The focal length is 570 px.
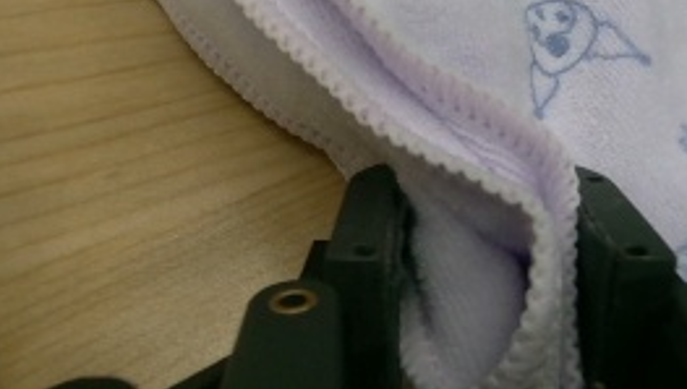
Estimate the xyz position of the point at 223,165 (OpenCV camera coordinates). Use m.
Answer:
(-0.023, -0.006, 0.114)

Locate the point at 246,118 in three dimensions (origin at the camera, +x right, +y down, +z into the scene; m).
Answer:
(-0.019, -0.015, 0.118)

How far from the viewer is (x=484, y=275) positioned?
0.081 metres

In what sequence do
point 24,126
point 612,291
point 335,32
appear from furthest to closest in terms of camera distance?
point 24,126
point 335,32
point 612,291

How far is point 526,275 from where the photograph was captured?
80 millimetres

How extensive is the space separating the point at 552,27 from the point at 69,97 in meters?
0.091

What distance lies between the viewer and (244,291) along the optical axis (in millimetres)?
104

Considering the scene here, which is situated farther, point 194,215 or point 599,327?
point 194,215

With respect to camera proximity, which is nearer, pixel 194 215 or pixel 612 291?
pixel 612 291

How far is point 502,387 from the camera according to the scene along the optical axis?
2.85 inches

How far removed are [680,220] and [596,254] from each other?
0.085 ft

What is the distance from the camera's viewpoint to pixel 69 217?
0.343 ft

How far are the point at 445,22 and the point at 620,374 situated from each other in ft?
0.195

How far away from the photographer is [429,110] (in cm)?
8.6

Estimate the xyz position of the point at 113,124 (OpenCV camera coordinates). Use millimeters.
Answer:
(-43, -13, 114)

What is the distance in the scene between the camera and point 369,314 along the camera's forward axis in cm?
7.1

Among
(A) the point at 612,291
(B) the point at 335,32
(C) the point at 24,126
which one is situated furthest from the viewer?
(C) the point at 24,126

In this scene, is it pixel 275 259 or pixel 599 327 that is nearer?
pixel 599 327

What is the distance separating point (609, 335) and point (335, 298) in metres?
0.036

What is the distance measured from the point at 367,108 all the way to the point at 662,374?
5.3 centimetres

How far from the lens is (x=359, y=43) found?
8.8 centimetres

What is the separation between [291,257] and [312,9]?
0.147 feet

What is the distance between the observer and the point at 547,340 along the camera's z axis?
7.3 cm
